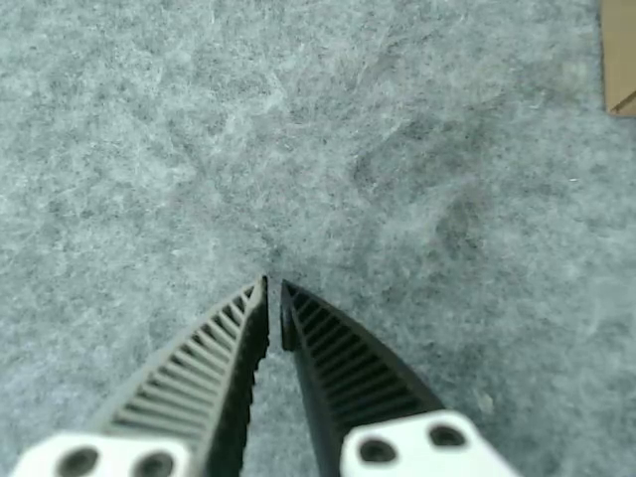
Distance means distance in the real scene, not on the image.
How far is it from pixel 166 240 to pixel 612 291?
14.2 cm

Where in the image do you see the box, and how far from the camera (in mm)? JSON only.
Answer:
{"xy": [620, 60], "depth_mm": 150}

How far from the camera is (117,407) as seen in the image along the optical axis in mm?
84

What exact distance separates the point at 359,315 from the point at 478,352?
0.123 feet

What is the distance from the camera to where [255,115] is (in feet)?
0.50

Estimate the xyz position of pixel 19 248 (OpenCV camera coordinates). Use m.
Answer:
(-0.097, 0.002, 0.147)

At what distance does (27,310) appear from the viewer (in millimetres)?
143

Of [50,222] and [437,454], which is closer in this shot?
[437,454]

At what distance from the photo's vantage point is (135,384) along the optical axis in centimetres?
9.0

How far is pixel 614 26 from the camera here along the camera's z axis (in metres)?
0.15

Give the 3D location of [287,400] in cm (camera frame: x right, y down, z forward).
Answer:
(-0.9, 4.7, 13.6)

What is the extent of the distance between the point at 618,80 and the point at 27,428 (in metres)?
0.22

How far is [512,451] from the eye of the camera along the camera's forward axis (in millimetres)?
131

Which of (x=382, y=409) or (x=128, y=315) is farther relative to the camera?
(x=128, y=315)

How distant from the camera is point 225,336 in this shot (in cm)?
10.6

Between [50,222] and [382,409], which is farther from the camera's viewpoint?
[50,222]

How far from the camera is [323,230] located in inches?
5.72

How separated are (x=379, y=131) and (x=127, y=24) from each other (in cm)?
9.9
